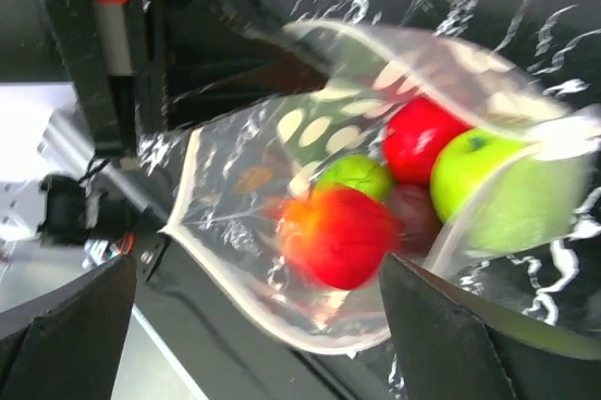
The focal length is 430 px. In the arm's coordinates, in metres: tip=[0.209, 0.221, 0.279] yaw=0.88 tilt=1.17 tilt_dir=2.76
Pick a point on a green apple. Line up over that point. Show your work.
Green apple: pixel (375, 186)
Where the gripper would land: (441, 280)
Gap right in the image ≈ -0.019 m
Gap up in the image ≈ 0.066 m
Image right, in the arm's axes = (cos(yaw), sin(yaw)) = (cos(0.88), sin(0.88)) = (0.637, 0.771)
Image up, in the arm's axes = (-sin(yaw), cos(yaw)) = (-0.771, 0.637)
Move = gap right × image right + gap up × image up = -0.019 × (0.637, 0.771) + 0.066 × (-0.771, 0.637) = (-0.063, 0.027) m
New position = tip + move = (0.209, 0.221) + (-0.063, 0.027) = (0.146, 0.248) m
Distance to move = √((-0.063)² + 0.027²) = 0.069 m
Already lined up (within 0.02 m)? 0.069 ≥ 0.02, so no
